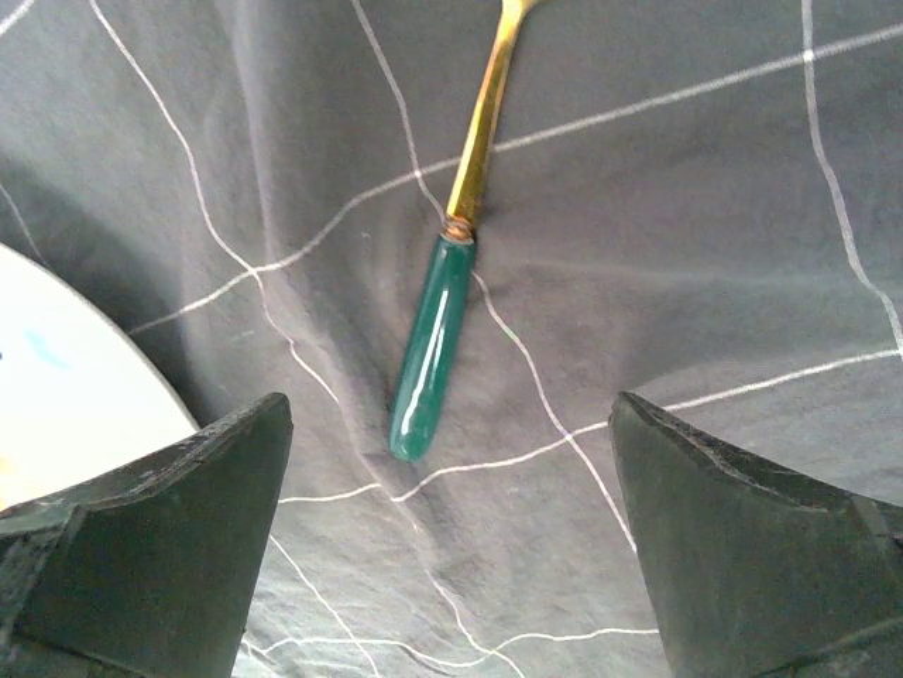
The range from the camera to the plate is 24 centimetres.
